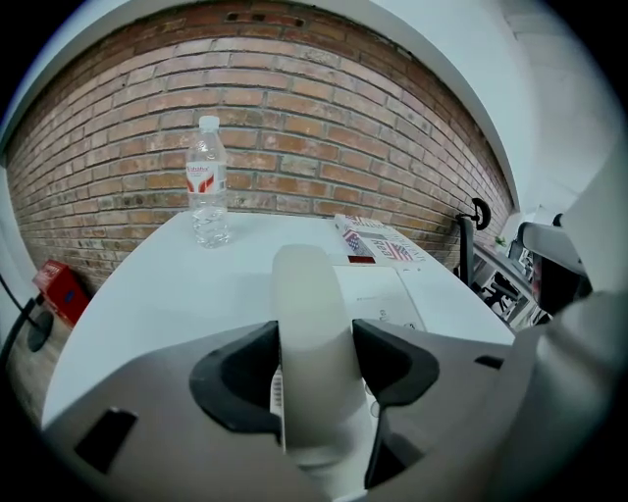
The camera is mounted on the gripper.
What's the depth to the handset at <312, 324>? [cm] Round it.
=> The handset at <312, 324> sits about 8 cm away.
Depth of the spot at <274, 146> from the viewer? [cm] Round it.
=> 36 cm from the camera.
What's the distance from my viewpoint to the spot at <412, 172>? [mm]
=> I'd say 501 mm.
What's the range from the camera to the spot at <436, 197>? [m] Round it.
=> It's roughly 0.60 m from the lens.
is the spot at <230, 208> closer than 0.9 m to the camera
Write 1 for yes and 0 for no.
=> 1
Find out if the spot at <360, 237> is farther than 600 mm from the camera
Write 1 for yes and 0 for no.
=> 0
